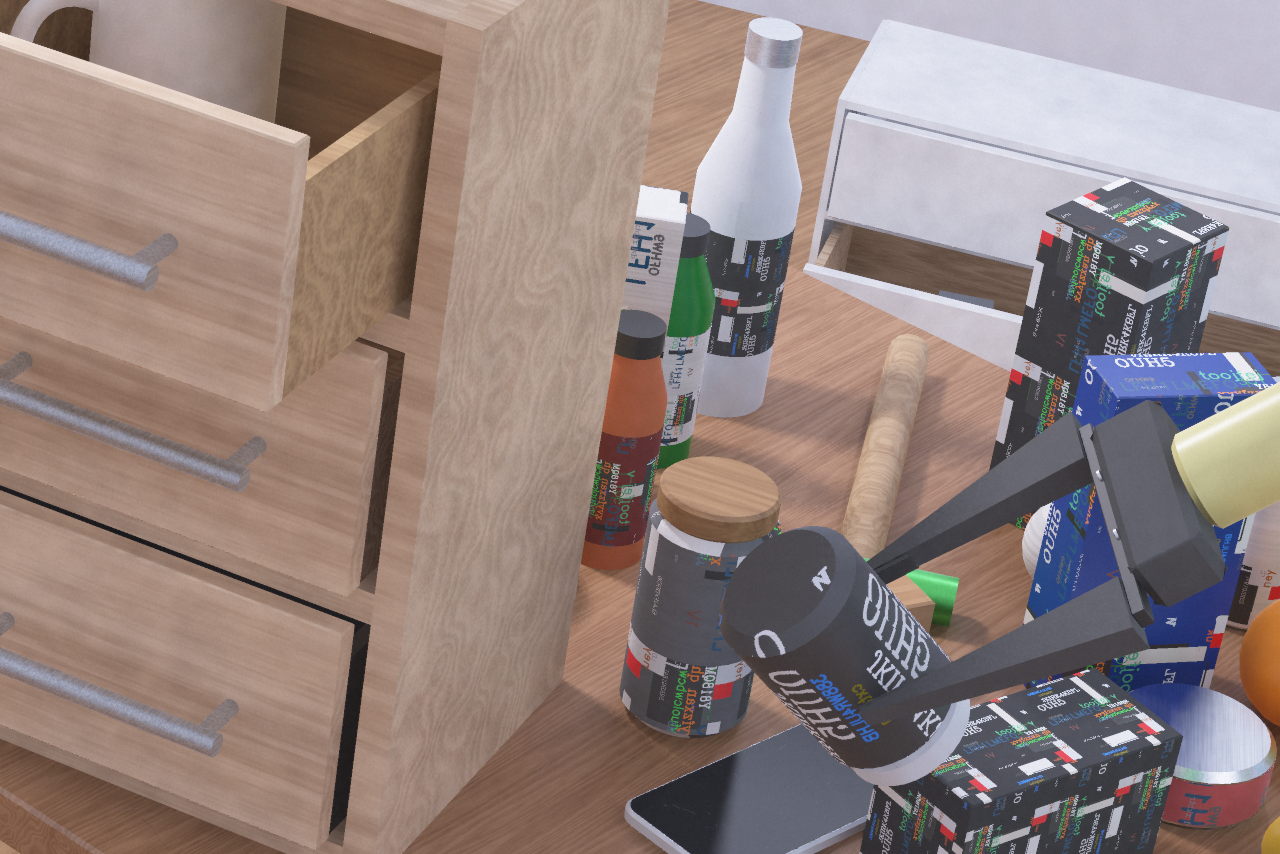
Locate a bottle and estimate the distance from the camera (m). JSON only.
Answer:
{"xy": [628, 445], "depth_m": 1.894}

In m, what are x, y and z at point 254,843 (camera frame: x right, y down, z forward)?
(-0.178, 0.192, 1.682)

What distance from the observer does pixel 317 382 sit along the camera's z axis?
60.84 inches

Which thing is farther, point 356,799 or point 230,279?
point 356,799

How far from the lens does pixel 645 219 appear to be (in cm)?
189.9

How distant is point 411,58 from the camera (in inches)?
62.83

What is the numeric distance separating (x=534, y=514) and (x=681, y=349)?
0.306 metres

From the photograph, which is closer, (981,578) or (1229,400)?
(1229,400)

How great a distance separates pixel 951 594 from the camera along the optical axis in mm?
1915

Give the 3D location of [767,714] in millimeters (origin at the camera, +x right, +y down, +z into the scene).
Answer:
(64, 145, 1835)

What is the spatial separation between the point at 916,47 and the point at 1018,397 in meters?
1.184

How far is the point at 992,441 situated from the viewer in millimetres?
2114

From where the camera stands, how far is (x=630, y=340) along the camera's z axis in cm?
187.1

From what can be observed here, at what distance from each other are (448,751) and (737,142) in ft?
1.528

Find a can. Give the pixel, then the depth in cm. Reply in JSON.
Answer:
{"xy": [1212, 756], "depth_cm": 179.5}

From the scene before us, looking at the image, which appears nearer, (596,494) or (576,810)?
(576,810)

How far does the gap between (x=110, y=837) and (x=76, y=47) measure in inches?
14.21

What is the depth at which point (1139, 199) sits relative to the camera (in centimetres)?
198.2

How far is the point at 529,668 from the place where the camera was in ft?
5.835
